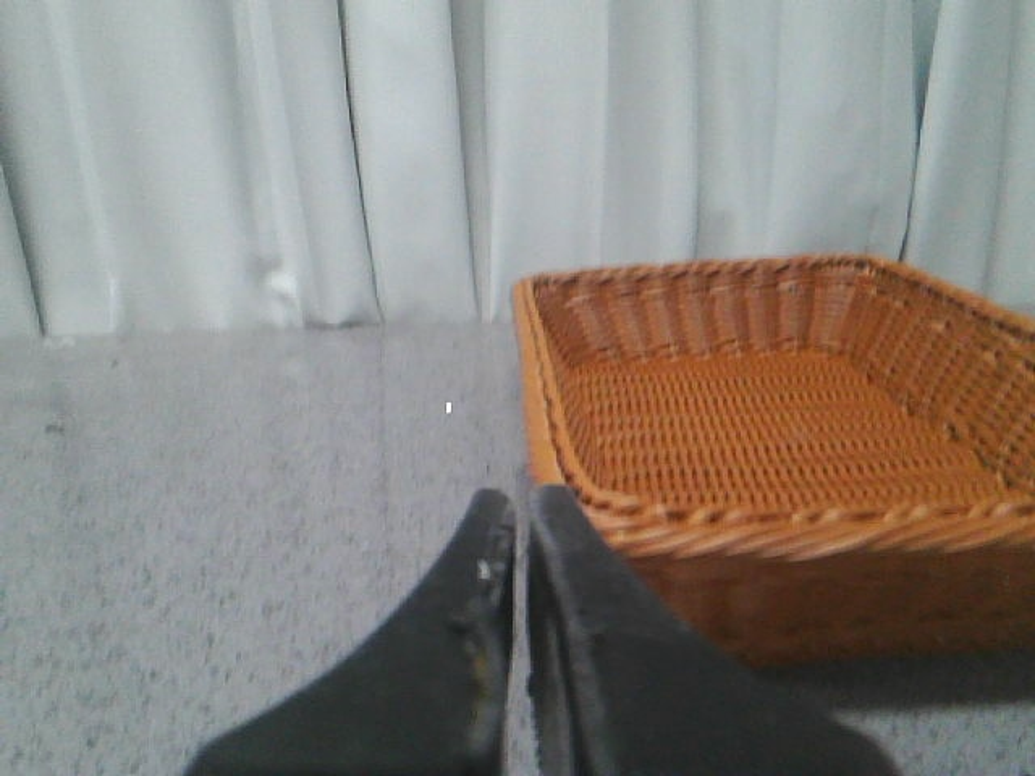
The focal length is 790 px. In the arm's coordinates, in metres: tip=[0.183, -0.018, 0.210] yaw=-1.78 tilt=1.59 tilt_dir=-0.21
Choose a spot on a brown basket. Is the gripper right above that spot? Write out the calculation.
Brown basket: at (796, 435)
Spot straight below the gripper: below the picture
Offset right in the picture ≈ 0.144 m
Offset up in the picture ≈ 0.261 m
Picture right, in the arm's axes = (cos(yaw), sin(yaw)) = (cos(-1.78), sin(-1.78)) = (-0.208, -0.978)
Picture up, in the arm's axes = (-sin(yaw), cos(yaw)) = (0.978, -0.208)
Move = offset right × picture right + offset up × picture up = 0.144 × (-0.208, -0.978) + 0.261 × (0.978, -0.208) = (0.225, -0.195) m
Target = tip + move = (0.183, -0.018) + (0.225, -0.195) = (0.408, -0.213) m
Length of the move = √(0.225² + (-0.195)²) = 0.298 m
Lined up (within 0.02 m)? 0.298 ≥ 0.02, so no
